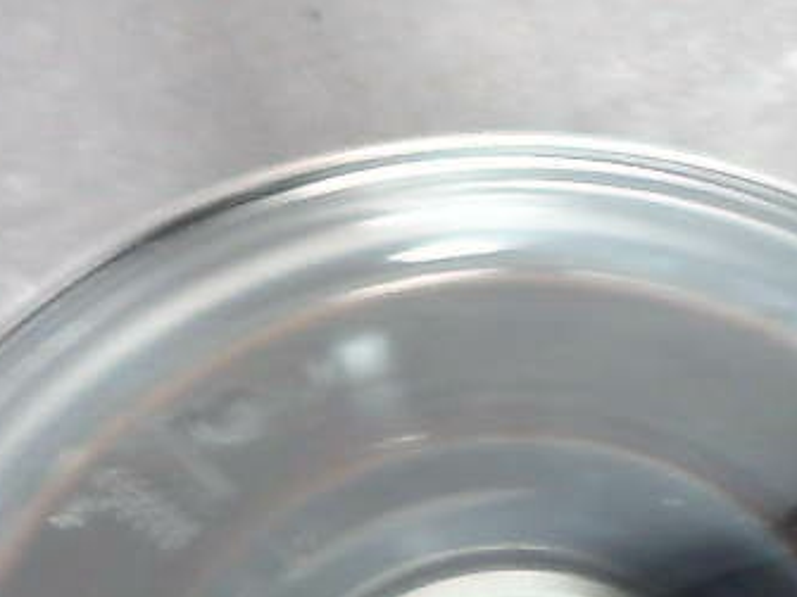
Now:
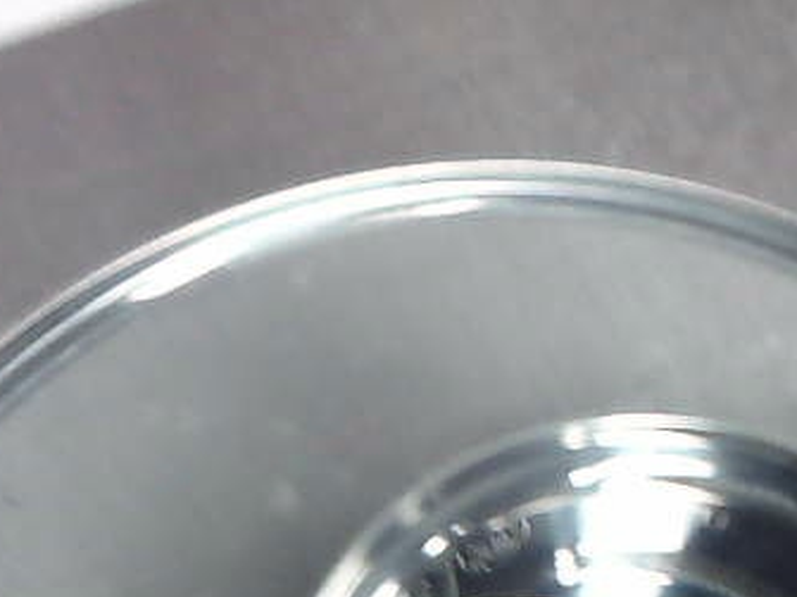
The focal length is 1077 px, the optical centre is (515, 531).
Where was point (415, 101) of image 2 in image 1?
out of view
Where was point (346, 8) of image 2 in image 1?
out of view
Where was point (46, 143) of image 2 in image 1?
out of view
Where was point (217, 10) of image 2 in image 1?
out of view
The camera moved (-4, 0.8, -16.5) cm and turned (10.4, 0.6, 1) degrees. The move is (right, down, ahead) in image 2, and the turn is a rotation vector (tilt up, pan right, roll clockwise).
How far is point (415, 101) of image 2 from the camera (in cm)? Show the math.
Match in image 1: out of view, so can't triangulate
Depth by eye ≈ 60.6 cm
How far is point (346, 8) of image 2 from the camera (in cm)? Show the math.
Match in image 1: out of view, so can't triangulate
Depth by eye ≈ 63.7 cm
